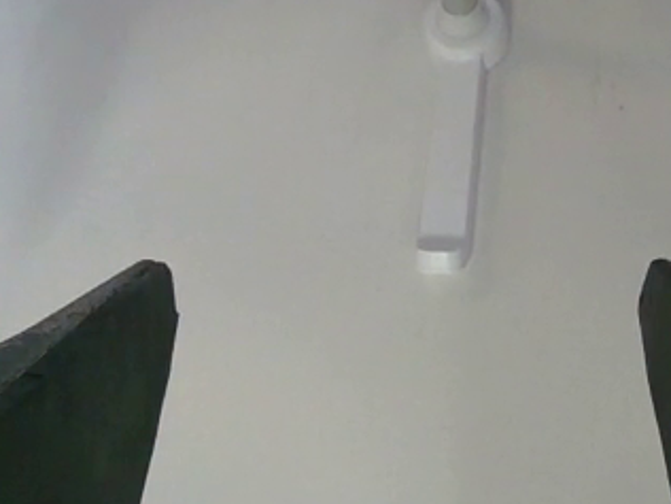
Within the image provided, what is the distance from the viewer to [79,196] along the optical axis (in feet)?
2.17

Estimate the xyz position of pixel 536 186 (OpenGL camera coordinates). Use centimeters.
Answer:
(12.9, 4.2, -57.9)

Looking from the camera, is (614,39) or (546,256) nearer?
(546,256)

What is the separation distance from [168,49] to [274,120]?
0.378 feet

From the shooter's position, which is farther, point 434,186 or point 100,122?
point 100,122

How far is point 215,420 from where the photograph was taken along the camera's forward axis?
0.57 m

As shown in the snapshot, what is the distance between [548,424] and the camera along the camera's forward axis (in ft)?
1.70

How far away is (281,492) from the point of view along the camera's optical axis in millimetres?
541

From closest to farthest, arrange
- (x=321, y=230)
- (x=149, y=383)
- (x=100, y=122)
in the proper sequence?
1. (x=149, y=383)
2. (x=321, y=230)
3. (x=100, y=122)

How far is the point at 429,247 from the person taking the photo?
55.4 cm

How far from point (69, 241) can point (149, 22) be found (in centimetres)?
18.7

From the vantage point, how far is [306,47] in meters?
0.67

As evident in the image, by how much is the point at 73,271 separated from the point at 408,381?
0.24 metres

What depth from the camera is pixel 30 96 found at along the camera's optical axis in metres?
0.71

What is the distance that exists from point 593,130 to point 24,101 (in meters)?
0.42

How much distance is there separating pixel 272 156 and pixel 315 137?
3.2 centimetres

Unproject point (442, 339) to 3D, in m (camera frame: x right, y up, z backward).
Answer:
(0.065, -0.052, -0.554)

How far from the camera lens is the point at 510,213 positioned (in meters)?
0.58

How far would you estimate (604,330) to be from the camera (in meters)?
0.53

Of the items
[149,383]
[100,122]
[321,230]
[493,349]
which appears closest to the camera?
[149,383]

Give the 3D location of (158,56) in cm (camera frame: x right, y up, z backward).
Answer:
(-13.3, 14.9, -69.9)

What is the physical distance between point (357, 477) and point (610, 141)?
262 millimetres
